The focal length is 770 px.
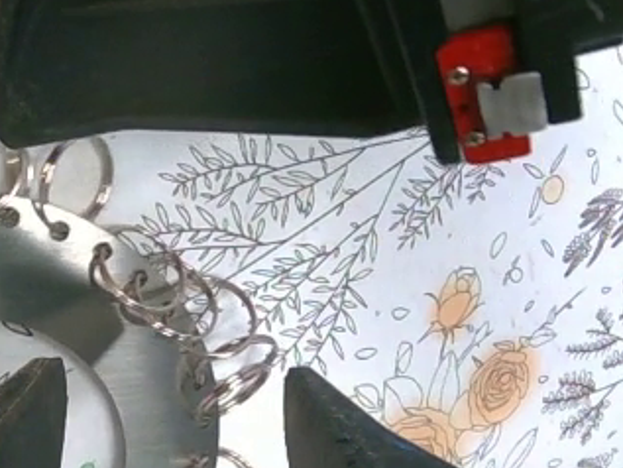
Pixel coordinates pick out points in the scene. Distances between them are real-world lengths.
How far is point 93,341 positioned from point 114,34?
0.086 m

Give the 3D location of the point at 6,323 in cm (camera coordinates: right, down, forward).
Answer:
(-6.8, 2.0, 16.5)

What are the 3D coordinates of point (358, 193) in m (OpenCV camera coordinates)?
(0.012, -0.011, 0.213)

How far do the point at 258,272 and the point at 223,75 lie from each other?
0.091 metres

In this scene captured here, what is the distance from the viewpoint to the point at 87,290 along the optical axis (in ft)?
0.571

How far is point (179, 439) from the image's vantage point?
0.645ft

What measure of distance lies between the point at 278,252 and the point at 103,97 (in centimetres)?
8.6

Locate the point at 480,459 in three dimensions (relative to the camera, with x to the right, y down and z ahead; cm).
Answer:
(5.6, 7.5, 26.5)

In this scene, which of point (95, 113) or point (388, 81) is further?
point (95, 113)

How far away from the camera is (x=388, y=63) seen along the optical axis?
99 mm

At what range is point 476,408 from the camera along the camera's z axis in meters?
0.258

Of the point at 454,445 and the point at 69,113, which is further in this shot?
the point at 454,445

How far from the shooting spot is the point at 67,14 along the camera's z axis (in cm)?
11.3

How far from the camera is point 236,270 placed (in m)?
0.196

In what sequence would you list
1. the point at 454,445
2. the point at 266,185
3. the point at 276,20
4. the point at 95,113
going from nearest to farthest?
1. the point at 276,20
2. the point at 95,113
3. the point at 266,185
4. the point at 454,445

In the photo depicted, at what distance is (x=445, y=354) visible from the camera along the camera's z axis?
24.5 cm

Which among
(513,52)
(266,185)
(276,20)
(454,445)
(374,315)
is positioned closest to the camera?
(513,52)

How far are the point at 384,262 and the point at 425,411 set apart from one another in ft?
0.178

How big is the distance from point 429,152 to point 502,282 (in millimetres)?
54

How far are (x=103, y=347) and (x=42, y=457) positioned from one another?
0.060 metres

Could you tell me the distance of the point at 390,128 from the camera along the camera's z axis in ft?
0.351

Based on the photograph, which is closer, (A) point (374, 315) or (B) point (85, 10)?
(B) point (85, 10)

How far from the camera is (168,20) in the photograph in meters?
0.110
